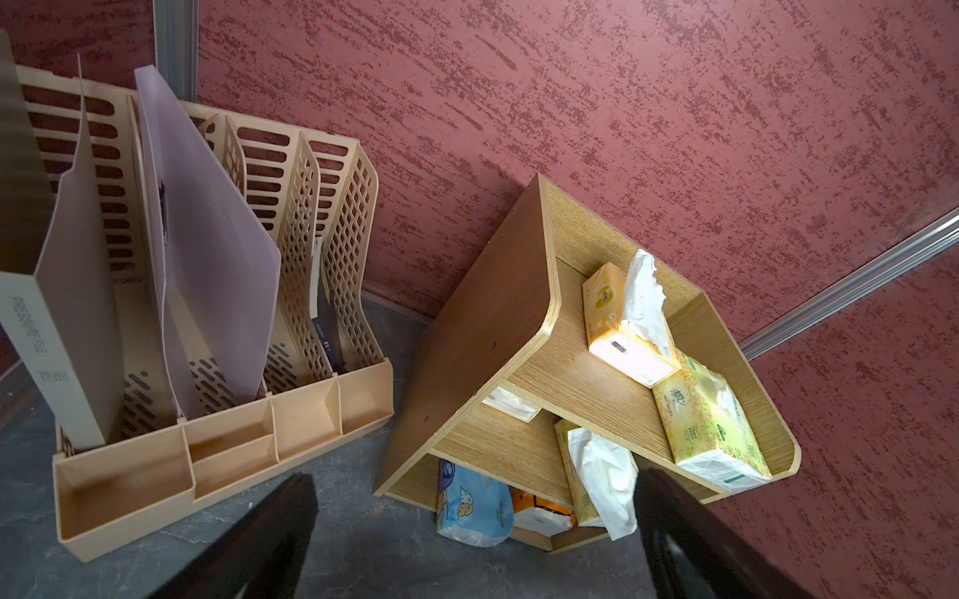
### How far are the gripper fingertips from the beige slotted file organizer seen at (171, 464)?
428 mm.

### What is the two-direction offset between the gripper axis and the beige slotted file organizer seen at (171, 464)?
321 mm to the left; 219 mm down.

